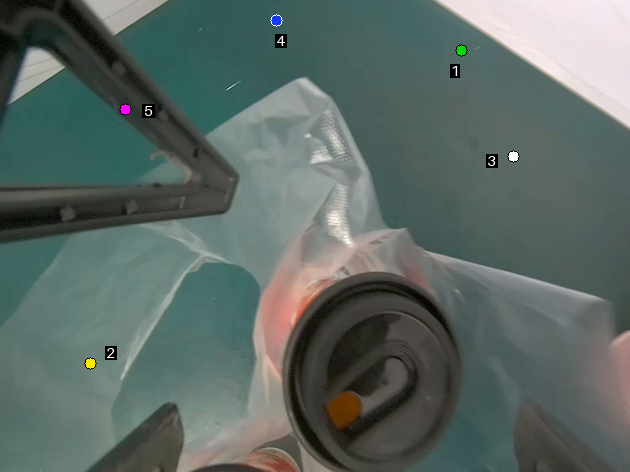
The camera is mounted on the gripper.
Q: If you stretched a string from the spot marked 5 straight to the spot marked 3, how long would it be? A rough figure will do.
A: Around 425 millimetres
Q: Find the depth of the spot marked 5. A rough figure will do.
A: Around 94 millimetres
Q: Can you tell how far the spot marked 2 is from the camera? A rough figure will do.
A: Around 335 millimetres
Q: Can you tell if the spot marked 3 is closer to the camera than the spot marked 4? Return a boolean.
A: True
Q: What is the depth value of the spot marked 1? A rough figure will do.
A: Around 450 millimetres
